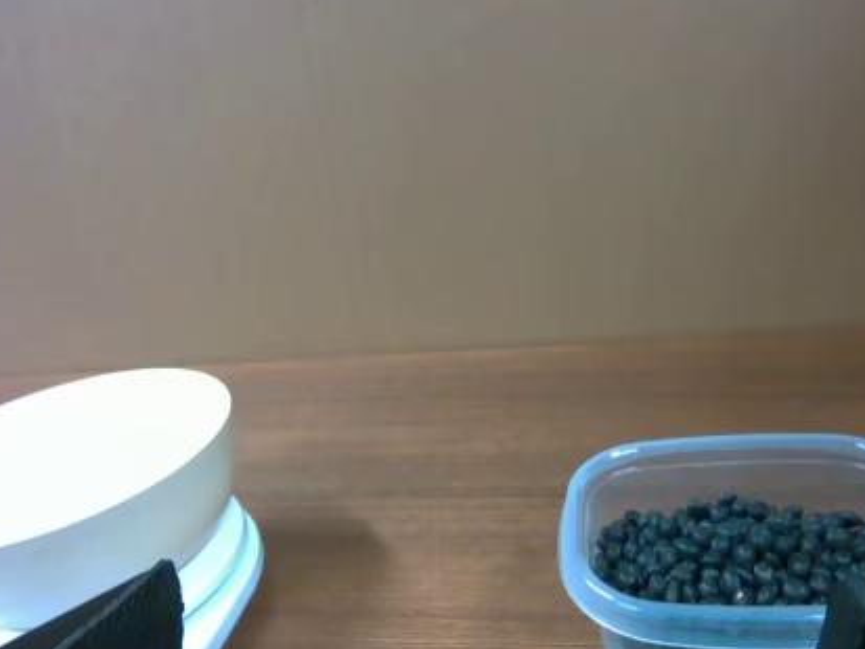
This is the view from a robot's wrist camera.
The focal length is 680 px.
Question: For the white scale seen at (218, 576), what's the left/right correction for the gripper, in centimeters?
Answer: 15.1 cm to the left, approximately.

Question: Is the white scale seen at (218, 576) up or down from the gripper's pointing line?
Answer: You'd move down.

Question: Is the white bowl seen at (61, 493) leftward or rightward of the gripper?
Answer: The answer is left.

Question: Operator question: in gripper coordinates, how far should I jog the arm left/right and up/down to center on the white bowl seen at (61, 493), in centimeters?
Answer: It's 26.6 cm to the left and 16.4 cm down.

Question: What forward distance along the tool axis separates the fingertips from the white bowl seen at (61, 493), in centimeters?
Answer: That'd be 25.3 cm.

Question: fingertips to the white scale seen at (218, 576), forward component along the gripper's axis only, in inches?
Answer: About 7.7 in, forward only.

